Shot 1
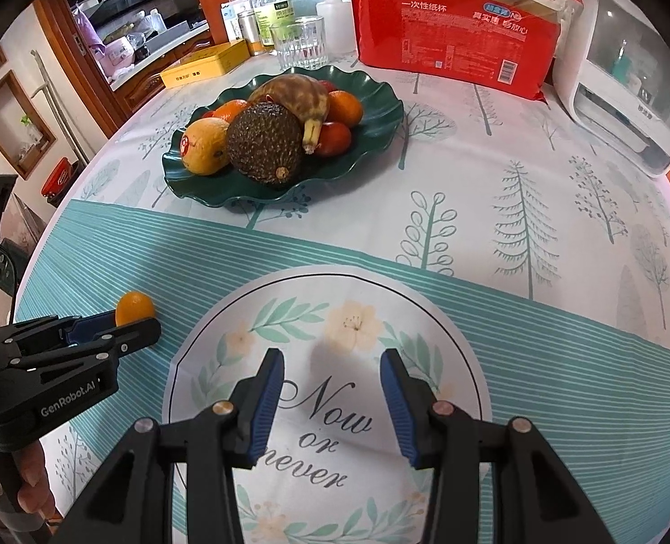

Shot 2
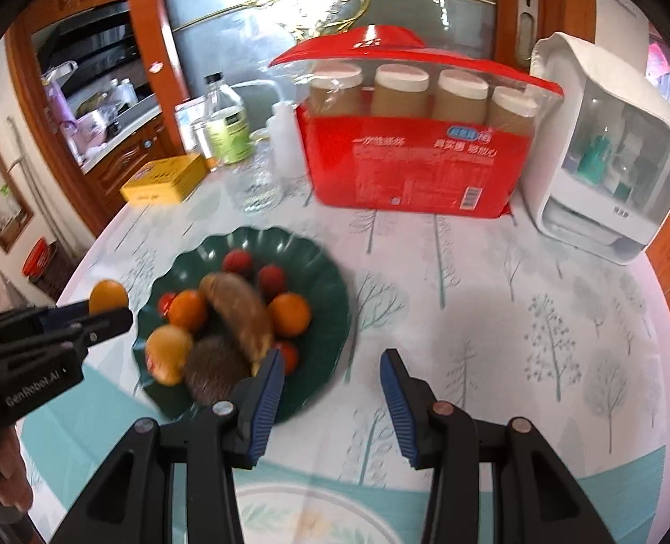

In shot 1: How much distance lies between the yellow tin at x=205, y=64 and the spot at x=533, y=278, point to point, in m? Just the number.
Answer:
0.588
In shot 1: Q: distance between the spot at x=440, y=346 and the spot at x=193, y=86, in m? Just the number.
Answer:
0.571
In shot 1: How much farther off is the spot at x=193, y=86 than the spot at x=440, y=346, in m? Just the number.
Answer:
0.240
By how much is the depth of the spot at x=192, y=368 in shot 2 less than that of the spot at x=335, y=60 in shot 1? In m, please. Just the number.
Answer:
0.164
